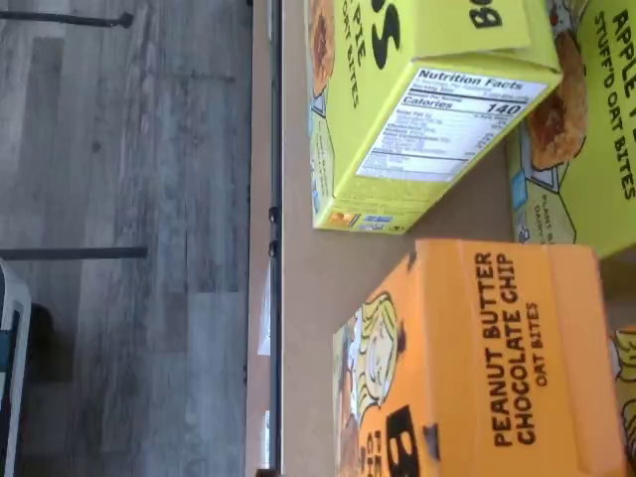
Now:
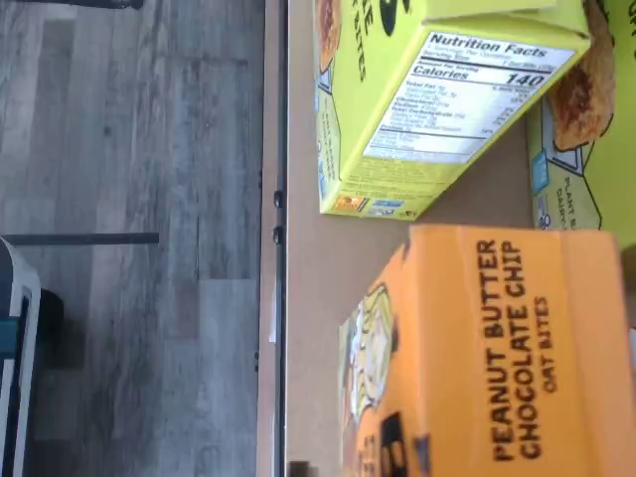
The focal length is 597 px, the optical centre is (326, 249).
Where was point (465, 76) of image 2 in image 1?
[450, 105]
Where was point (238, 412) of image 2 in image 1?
[227, 426]
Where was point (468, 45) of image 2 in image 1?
[452, 79]
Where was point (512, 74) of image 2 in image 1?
[492, 103]
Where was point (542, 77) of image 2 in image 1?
[518, 106]
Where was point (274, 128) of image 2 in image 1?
[262, 144]
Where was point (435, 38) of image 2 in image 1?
[423, 73]
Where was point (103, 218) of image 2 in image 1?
[92, 233]
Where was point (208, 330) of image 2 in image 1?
[196, 343]
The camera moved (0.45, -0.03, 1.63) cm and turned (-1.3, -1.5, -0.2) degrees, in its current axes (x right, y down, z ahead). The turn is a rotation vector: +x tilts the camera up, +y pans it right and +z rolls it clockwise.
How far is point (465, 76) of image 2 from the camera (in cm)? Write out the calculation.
In image 1: (450, 105)
Lens distortion: small
Corrected for the turn = (450, 105) rotated by (1.3, 1.5, 0.2) degrees = (468, 90)
Disparity in y = 90 − 76 = 14 px
Pixels from centre = 90 − 249 = -159 px
Depth = (focal length × move down − pixels from centre × move ahead) ÷ disparity = (597 × (-0.03) − (-159) × 1.63) ÷ 14 = (-17.91 − (-259.17)) ÷ 14 = 241.26 ÷ 14 = 17.2 cm
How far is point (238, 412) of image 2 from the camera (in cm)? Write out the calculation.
In image 1: (227, 426)
Lens distortion: small
Corrected for the turn = (227, 426) rotated by (1.3, 1.5, 0.2) degrees = (243, 410)
Disparity in x = 243 − 238 = 5 px, too small to triangulate
Estimated depth ≈ 94.6 cm
